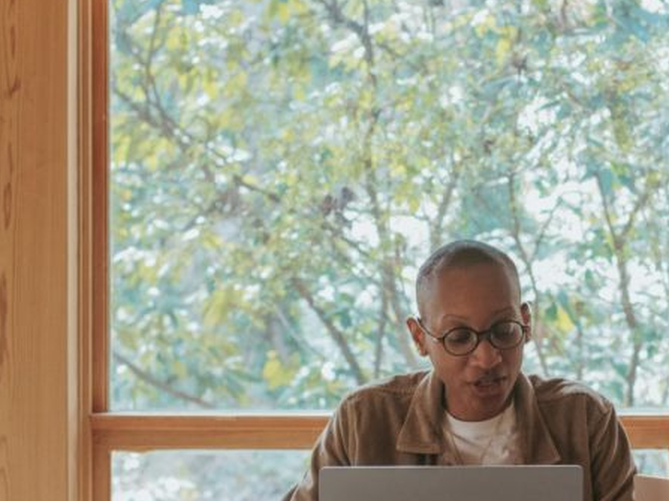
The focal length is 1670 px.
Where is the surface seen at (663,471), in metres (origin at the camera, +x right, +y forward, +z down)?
(0.65, 3.24, 0.44)

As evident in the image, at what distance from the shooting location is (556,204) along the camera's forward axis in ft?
10.8

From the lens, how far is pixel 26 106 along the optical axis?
3.25 m

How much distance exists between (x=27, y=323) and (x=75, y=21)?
588 millimetres

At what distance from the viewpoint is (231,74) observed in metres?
3.38

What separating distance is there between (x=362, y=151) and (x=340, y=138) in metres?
0.05

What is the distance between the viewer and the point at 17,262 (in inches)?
128

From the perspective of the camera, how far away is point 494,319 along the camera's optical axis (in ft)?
8.55

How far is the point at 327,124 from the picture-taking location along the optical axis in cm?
335

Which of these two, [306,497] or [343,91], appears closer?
[306,497]

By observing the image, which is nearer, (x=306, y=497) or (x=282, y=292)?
(x=306, y=497)

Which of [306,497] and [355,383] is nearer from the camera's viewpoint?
[306,497]

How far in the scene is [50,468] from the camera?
3.22 m

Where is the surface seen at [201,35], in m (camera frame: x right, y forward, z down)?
(-0.26, 3.38, -0.42)

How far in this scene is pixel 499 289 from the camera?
2.60 m

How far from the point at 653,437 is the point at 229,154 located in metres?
1.01

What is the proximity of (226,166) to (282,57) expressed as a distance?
243 millimetres

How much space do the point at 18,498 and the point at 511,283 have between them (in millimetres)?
1143

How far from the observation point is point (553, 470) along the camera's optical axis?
81.3 inches

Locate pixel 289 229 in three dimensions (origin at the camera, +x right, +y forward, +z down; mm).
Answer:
(-88, 3357, -41)

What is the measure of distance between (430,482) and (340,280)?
4.24 ft
